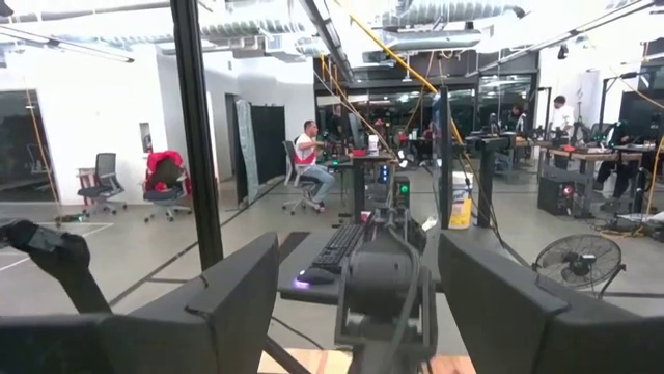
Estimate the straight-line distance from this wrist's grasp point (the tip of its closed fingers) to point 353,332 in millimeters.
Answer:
206

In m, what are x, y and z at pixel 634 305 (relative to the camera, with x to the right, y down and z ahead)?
(2.283, 0.871, 2.482)

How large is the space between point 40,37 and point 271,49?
10.231 ft

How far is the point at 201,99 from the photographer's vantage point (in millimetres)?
603

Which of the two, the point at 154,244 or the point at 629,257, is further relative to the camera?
the point at 154,244

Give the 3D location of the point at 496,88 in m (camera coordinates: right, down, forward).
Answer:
(2.837, -1.696, 5.642)

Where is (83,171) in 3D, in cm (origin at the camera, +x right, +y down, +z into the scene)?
(-388.5, -27.2, 525.9)

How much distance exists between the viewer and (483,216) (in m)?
1.324

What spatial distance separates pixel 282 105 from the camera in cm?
606.4

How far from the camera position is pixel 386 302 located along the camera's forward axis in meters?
0.292

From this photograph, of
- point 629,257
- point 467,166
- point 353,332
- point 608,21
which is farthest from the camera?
point 608,21

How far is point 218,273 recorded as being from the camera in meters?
0.074

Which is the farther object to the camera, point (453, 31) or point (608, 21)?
point (453, 31)

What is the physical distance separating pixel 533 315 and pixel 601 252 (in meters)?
3.058

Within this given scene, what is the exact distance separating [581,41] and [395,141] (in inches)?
122.22

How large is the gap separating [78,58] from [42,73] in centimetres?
55.0

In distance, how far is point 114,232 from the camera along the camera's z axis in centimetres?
449.0

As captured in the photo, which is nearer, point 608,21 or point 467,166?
point 467,166

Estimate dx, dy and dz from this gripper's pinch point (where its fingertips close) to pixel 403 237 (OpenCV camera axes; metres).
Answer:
(0.072, 0.035, 0.265)

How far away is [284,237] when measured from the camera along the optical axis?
413.6cm

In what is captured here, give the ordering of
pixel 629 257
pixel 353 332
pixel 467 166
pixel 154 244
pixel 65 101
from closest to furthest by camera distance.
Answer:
pixel 353 332
pixel 467 166
pixel 629 257
pixel 154 244
pixel 65 101

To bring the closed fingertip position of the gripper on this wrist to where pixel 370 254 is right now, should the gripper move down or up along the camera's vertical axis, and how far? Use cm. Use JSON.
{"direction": "down", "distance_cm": 4.2}

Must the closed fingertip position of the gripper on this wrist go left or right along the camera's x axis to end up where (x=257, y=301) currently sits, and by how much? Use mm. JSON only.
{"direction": "left", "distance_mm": 28}

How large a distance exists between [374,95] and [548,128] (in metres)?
2.832

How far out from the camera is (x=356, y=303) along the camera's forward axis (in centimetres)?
29.9

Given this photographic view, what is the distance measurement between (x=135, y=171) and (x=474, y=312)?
6.257 m

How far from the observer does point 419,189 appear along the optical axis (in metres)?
5.184
